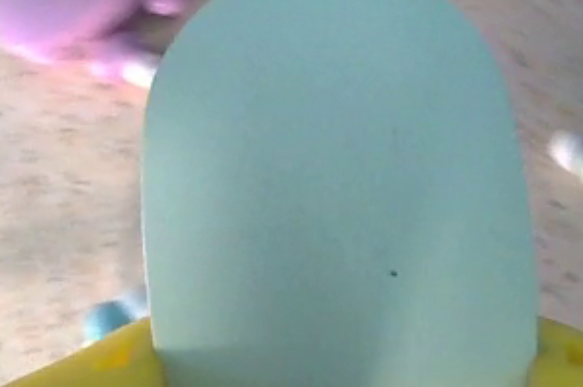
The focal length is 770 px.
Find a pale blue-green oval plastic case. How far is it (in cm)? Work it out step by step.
Location: (341, 235)
Endpoints: (148, 264), (531, 225)
Size in the image = sqrt((531 - 148)**2 + (264 - 225)**2) = 385 px
Physical size ~ 4.0 cm
Depth = focal length * physical size / size in the image = 770 * 4.0 / 385 = 8.0 cm
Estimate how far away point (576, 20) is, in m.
0.24
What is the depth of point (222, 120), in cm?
8.0
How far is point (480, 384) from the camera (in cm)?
7.7
